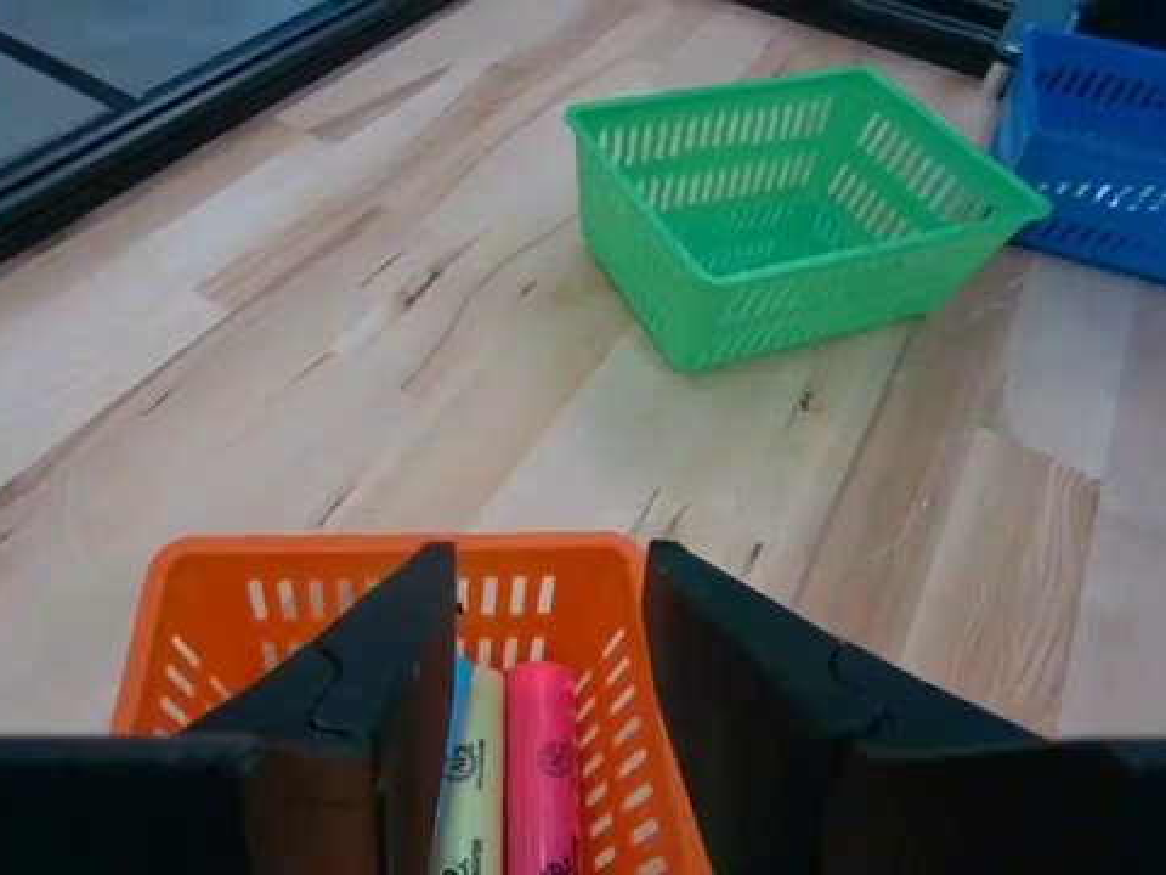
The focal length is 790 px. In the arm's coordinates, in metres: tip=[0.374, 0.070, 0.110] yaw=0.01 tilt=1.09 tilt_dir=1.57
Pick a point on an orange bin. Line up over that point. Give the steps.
Orange bin: pixel (200, 635)
Where the gripper would land: (517, 812)
Offset right in the image ≈ -0.076 m
Offset up in the image ≈ 0.032 m
Image right, in the arm's axes = (cos(yaw), sin(yaw)) = (cos(0.01), sin(0.01)) = (1.000, 0.010)
Image up, in the arm's axes = (-sin(yaw), cos(yaw)) = (-0.010, 1.000)
Move = offset right × image right + offset up × image up = -0.076 × (1.000, 0.010) + 0.032 × (-0.010, 1.000) = (-0.076, 0.031) m
Goal = tip + move = (0.374, 0.070) + (-0.076, 0.031) = (0.298, 0.101) m
Distance to move = √((-0.076)² + 0.031²) = 0.082 m
Lined up already (within 0.02 m)? 0.082 ≥ 0.02, so no
